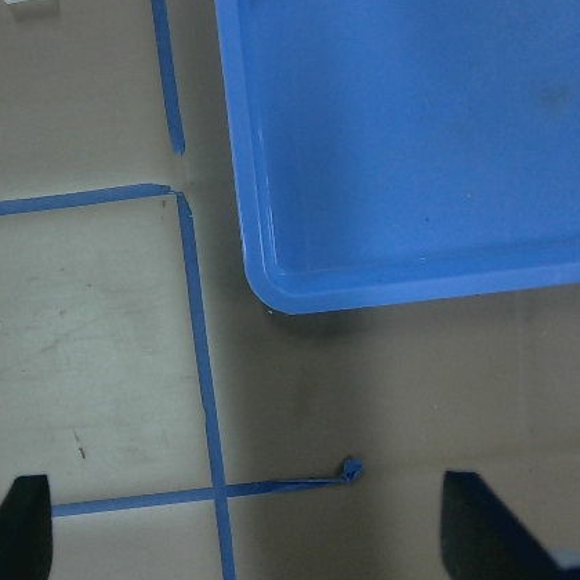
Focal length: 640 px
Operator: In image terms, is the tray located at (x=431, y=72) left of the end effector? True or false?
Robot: false
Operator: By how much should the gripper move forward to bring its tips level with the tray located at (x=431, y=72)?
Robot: Estimated 312 mm.
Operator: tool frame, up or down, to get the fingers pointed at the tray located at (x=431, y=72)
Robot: Go up.
